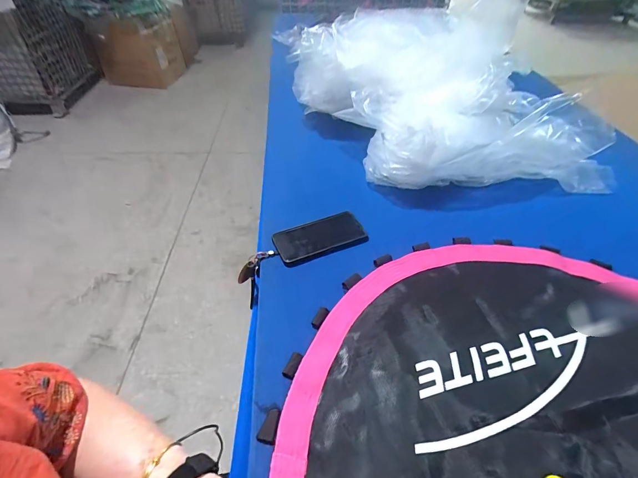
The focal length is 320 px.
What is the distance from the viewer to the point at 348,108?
0.787 metres

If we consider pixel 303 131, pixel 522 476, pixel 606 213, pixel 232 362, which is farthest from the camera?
pixel 232 362

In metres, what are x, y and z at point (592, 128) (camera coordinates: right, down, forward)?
(0.587, -0.237, 0.686)

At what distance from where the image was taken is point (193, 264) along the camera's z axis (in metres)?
1.528

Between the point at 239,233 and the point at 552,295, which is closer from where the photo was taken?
the point at 552,295

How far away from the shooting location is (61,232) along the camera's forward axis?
181.2cm

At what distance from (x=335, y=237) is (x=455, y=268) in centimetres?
21.3

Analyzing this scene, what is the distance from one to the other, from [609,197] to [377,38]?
0.620 meters

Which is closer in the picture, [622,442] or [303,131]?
[622,442]

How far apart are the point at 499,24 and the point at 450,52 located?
0.323 feet

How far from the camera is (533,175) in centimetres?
68.8

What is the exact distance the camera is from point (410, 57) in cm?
72.8

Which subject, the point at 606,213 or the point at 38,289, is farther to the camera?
the point at 38,289

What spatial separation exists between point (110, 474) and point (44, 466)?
4.06 inches

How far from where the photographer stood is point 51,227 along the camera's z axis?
1.842m

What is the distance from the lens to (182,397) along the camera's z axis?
1.087 m

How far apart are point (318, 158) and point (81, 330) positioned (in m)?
1.160

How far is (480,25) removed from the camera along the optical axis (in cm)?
66.4

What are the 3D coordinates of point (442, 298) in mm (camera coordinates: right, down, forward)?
(196, 94, 506)

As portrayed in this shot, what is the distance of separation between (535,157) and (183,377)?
124.6cm

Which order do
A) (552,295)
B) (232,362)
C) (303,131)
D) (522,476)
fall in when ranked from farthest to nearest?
(232,362)
(303,131)
(552,295)
(522,476)

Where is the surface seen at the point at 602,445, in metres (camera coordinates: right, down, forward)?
(0.326, 0.237, 0.366)

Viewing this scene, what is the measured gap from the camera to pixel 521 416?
38.8cm
